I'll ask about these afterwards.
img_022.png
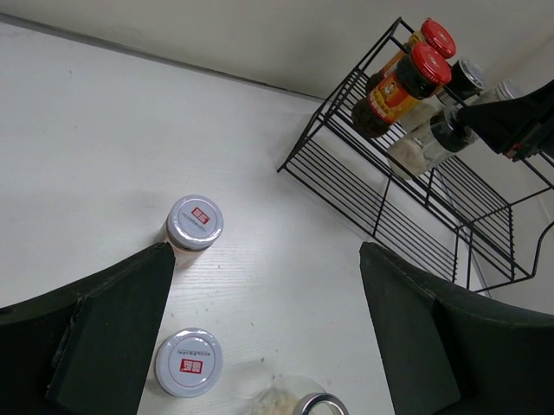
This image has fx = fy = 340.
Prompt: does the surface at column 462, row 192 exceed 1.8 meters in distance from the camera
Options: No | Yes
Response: No

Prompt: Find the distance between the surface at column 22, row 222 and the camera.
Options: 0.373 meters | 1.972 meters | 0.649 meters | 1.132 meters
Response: 0.373 meters

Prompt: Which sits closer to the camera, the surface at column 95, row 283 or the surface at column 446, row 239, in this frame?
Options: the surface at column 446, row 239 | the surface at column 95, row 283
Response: the surface at column 95, row 283

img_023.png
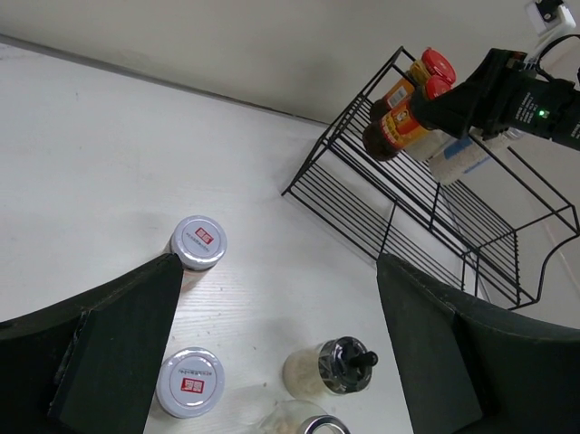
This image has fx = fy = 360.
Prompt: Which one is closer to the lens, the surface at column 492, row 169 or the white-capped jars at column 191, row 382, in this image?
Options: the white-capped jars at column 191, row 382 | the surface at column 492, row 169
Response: the white-capped jars at column 191, row 382

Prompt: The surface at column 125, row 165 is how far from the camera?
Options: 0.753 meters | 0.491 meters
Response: 0.491 meters

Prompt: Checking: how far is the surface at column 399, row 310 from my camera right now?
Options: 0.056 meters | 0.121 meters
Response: 0.121 meters

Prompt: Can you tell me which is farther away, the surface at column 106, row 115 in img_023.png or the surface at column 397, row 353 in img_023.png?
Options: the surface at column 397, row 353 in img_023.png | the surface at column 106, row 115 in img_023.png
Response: the surface at column 106, row 115 in img_023.png

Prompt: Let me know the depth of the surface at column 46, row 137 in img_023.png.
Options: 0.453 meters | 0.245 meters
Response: 0.453 meters

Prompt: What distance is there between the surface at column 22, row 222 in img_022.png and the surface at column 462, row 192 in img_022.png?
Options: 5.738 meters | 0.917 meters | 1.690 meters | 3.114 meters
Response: 0.917 meters

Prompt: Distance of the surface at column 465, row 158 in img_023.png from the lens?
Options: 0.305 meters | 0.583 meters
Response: 0.583 meters

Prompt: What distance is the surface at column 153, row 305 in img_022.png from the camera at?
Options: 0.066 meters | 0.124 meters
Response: 0.124 meters

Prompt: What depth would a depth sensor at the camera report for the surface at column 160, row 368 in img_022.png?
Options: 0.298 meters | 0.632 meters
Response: 0.298 meters

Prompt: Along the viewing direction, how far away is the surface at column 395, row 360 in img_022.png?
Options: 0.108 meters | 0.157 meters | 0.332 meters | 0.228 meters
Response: 0.108 meters

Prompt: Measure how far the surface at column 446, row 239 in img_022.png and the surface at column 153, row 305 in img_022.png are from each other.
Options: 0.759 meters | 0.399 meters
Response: 0.759 meters

